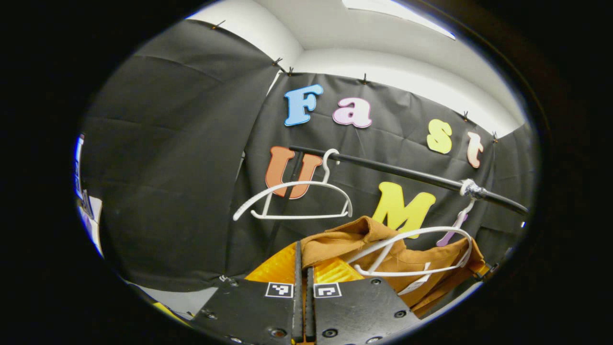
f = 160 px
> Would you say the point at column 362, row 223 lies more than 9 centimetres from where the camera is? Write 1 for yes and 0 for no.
1
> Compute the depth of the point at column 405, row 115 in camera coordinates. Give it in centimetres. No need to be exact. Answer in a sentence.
The camera is separated from the point at column 405, row 115 by 69 centimetres.
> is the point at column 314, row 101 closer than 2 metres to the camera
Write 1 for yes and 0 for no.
1
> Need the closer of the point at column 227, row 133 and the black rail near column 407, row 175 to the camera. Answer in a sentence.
Between the point at column 227, row 133 and the black rail near column 407, row 175, the one more in the foreground is the black rail near column 407, row 175.
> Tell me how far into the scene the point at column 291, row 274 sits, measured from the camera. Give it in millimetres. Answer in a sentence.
The point at column 291, row 274 is at a depth of 83 millimetres.
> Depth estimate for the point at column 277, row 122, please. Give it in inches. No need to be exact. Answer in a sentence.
In this image, the depth of the point at column 277, row 122 is roughly 35 inches.
